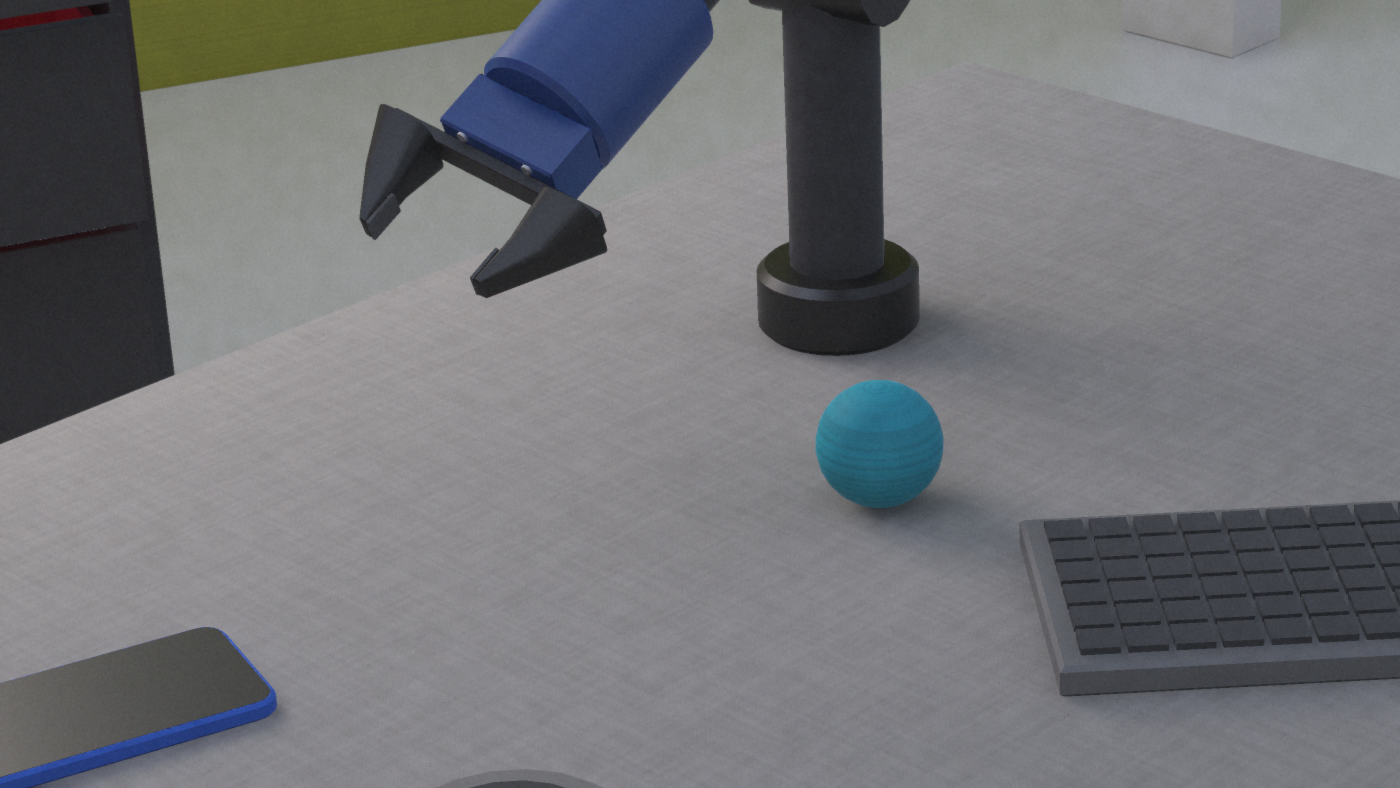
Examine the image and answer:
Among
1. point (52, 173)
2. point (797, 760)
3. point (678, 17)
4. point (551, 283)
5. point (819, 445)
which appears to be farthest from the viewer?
point (52, 173)

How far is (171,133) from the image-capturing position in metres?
3.95

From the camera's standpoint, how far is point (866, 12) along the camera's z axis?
59.51 inches

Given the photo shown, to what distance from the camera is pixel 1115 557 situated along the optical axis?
4.436 ft

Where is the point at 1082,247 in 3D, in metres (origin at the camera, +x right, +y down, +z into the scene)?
(0.201, -0.077, 1.699)

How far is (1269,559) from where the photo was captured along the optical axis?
4.407 ft

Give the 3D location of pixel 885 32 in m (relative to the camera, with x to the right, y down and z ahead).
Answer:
(0.240, -0.468, 4.185)

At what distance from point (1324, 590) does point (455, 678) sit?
356mm

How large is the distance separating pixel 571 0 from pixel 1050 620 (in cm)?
31.9

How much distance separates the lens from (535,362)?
5.234 ft

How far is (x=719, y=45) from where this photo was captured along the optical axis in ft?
13.67

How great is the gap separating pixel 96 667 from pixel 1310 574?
0.50 meters

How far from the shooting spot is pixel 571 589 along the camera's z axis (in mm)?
1381

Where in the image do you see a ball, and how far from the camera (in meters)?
[879, 443], 1.403 meters

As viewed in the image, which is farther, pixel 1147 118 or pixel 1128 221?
pixel 1147 118

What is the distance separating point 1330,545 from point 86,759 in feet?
1.70

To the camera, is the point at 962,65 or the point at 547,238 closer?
the point at 547,238

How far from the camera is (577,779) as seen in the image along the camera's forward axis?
1218mm
